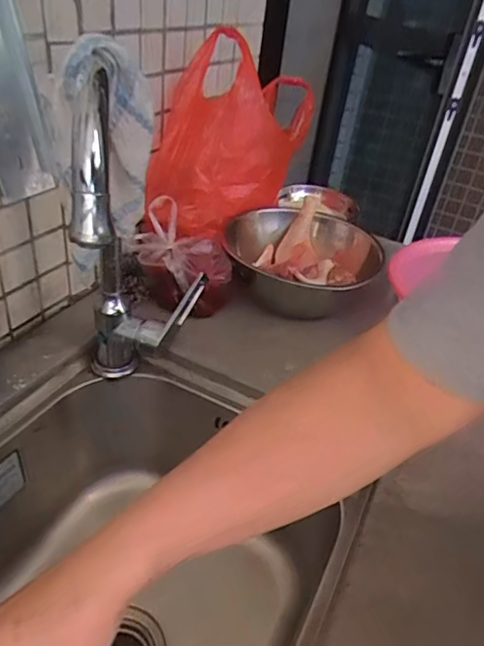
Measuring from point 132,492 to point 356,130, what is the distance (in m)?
1.551

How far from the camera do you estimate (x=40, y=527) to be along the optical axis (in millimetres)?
623

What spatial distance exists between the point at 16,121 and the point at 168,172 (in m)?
0.212

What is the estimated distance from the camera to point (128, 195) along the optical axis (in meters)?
0.435

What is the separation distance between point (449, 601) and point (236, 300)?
0.433 meters

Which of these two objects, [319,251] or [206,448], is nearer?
[206,448]

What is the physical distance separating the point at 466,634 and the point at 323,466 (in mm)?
207

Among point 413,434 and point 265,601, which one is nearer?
point 413,434

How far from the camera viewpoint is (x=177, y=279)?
66.4cm

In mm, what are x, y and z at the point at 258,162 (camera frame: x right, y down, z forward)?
(24, -230, 732)

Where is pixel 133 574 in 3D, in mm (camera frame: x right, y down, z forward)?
(-56, 130, 263)

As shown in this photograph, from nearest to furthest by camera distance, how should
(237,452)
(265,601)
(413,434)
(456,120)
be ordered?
(237,452) → (413,434) → (265,601) → (456,120)

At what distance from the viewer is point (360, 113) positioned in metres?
1.780

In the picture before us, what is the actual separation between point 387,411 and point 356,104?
5.481 ft

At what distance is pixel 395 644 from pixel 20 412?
417 mm

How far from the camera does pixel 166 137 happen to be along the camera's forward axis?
699mm

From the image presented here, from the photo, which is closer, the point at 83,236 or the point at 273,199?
the point at 83,236

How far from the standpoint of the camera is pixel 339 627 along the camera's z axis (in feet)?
1.239

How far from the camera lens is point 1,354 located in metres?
0.580

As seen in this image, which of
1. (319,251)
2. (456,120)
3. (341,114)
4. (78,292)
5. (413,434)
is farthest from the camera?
(341,114)

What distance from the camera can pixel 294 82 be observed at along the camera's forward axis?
91.0 centimetres

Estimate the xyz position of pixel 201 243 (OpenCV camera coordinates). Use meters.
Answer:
(-0.055, -0.108, 0.687)

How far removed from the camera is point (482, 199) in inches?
67.40
